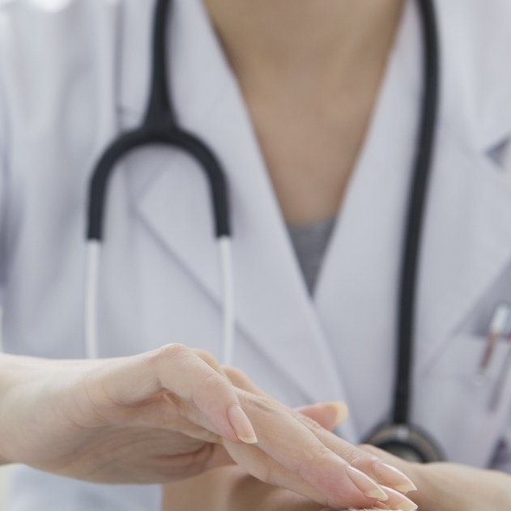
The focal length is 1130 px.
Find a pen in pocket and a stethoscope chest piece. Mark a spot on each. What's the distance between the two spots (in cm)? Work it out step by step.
Pen in pocket: pixel (510, 358), depth ≈ 76.0 cm
Stethoscope chest piece: pixel (406, 443), depth ≈ 73.7 cm
Offset in the image plane ≈ 9.0 cm
Depth offset = 76.0 − 73.7 = 2.3 cm
Total distance = √(offset in the image plane² + depth offset²) = √(9.0² + 2.3²) = 9.3 cm
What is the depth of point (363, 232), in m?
0.78
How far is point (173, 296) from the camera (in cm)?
77.6
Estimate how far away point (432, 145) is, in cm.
79.1
